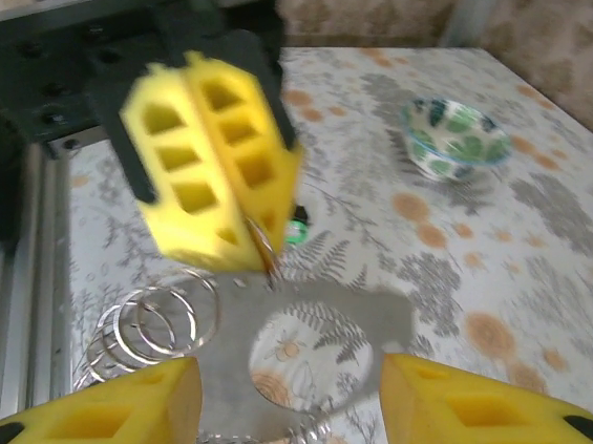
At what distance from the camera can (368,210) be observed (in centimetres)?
41.4

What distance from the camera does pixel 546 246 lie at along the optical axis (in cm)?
42.4

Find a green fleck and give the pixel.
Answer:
[296, 227]

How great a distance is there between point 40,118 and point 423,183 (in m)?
0.400

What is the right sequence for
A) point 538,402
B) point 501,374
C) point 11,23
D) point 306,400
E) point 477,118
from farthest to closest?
point 477,118 → point 501,374 → point 306,400 → point 11,23 → point 538,402

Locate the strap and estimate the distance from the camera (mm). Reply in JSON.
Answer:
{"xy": [367, 323], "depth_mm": 324}

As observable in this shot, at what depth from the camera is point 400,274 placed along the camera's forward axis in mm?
364

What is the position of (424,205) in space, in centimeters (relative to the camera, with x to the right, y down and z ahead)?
(13.5, -1.8, 43.4)

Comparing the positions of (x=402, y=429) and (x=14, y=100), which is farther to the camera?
(x=14, y=100)

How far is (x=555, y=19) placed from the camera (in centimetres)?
66.0

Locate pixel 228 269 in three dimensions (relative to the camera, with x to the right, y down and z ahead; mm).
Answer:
(-19, 13, 117)

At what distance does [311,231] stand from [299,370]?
5.22 inches

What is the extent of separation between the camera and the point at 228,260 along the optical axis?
0.373 ft

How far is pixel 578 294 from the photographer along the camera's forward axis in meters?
0.386

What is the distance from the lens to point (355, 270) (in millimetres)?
359

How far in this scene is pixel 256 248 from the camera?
0.114 meters

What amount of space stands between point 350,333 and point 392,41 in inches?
26.05

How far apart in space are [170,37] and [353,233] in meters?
0.294

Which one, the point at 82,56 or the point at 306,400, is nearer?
the point at 82,56
